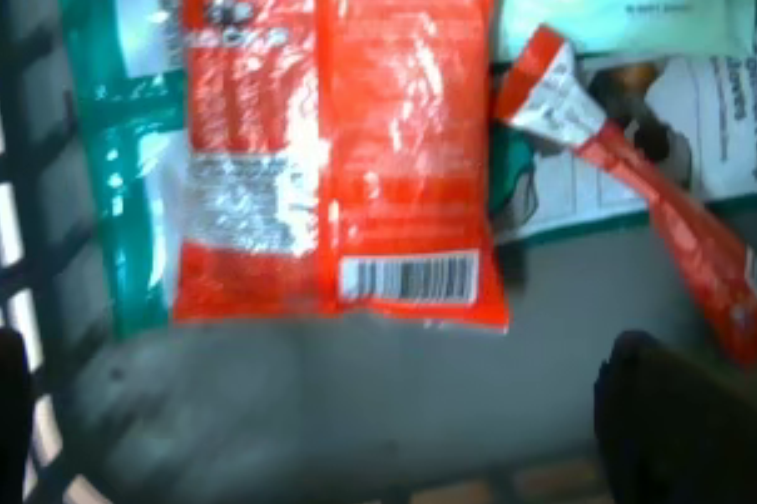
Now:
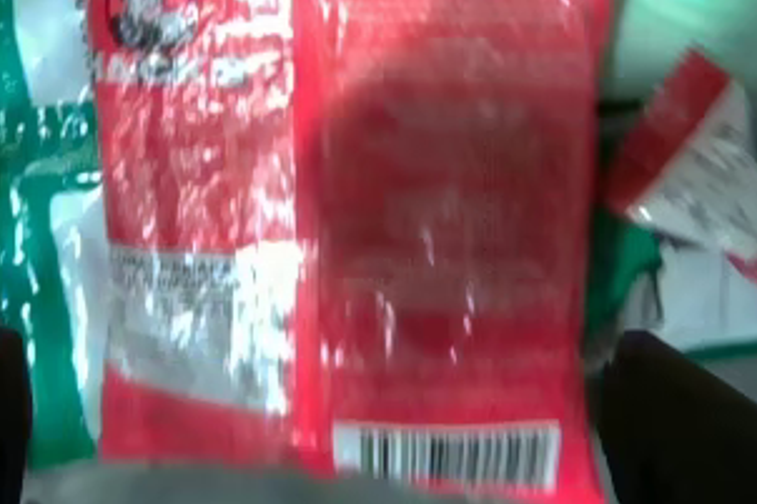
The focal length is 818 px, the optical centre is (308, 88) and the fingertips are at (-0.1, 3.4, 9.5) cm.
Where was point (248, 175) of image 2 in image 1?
[286, 102]
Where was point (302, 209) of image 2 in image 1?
[320, 120]
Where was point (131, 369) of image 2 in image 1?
[206, 238]
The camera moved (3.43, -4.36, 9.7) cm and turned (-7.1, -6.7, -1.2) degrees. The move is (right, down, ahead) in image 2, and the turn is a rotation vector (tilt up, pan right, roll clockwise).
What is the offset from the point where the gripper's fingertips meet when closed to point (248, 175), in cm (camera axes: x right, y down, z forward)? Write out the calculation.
Match in image 1: (286, 102)
Lens distortion: small
Without the rotation = (286, 102) rotated by (7.1, 6.7, 1.2) degrees = (383, 1)
Shift in y = 1 − 175 = -174 px
Pixels from centre = 1 − 88 = -87 px
Depth = (focal length × move down − pixels from centre × move ahead) / shift = (818 × (-4.36) − (-87) × 9.7) / (-174) = (-3566.48 − (-843.9)) / (-174) = -2722.58 / (-174) = 15.6 cm
Right of the camera = (x − centre x) × depth / focal length = (248 − 308) × 15.6 / 818 = -1.1 cm
Down from the camera = (y − centre y) × depth / focal length = (175 − 88) × 15.6 / 818 = 1.7 cm
From the fingertips = (right, down, depth) − fingertips = (-1.1, 1.7, 15.6) − (-0.1, 3.4, 9.5) = (-1.0, -1.7, 6.1) cm
Between the fingers? no
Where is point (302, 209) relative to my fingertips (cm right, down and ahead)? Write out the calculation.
Match in image 1: (320, 120)
Lens distortion: small
Without the rotation = (320, 120) rotated by (7.1, 6.7, 1.2) degrees = (417, 19)
Shift in y = 19 − 209 = -190 px
Pixels from centre = 19 − 88 = -69 px
Depth = (focal length × move down − pixels from centre × move ahead) / shift = (818 × (-4.36) − (-69) × 9.7) / (-190) = (-3566.48 − (-669.3)) / (-190) = -2897.18 / (-190) = 15.2 cm
Right of the camera = (x − centre x) × depth / focal length = (302 − 308) × 15.2 / 818 = -0.1 cm
Down from the camera = (y − centre y) × depth / focal length = (209 − 88) × 15.2 / 818 = 2.2 cm
From the fingertips = (right, down, depth) − fingertips = (-0.1, 2.2, 15.2) − (-0.1, 3.4, 9.5) = (0.0, -1.2, 5.7) cm
Between the fingers? no
